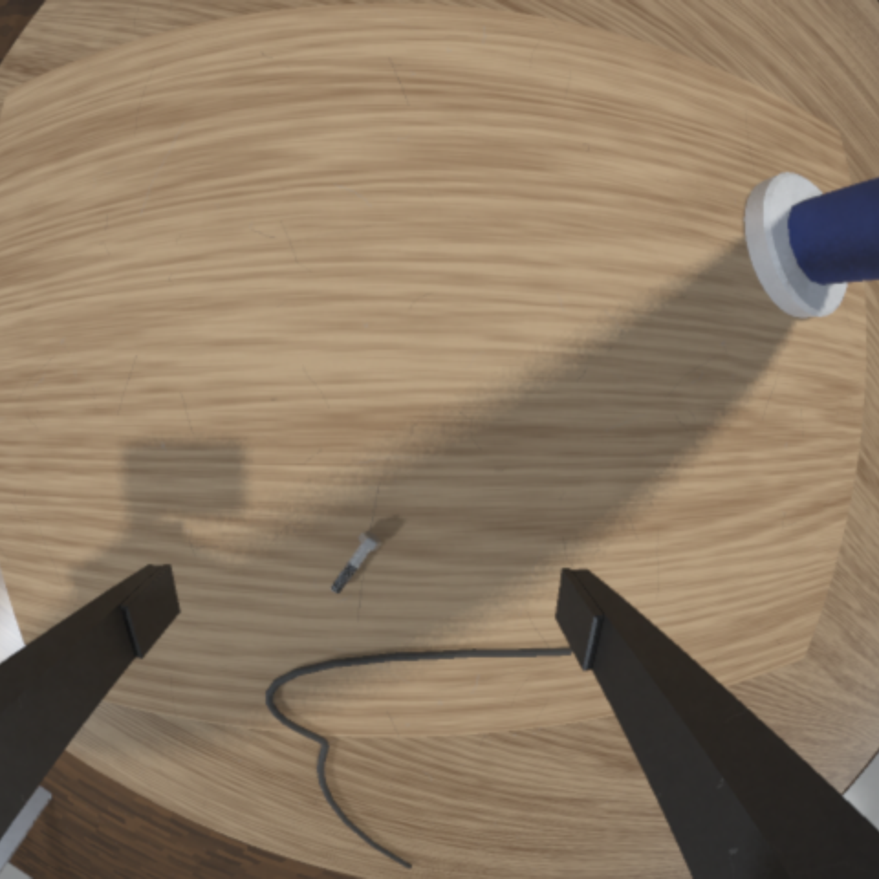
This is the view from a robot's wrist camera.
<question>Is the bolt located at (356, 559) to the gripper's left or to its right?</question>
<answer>Left.</answer>
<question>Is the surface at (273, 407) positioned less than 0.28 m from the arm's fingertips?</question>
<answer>yes</answer>
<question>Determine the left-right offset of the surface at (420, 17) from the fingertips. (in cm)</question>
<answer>Probably 1.9 cm right.</answer>
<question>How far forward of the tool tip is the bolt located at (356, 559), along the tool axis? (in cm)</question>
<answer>11.3 cm from the fingertips.</answer>
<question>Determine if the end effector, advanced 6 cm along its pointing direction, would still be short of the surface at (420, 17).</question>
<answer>yes</answer>
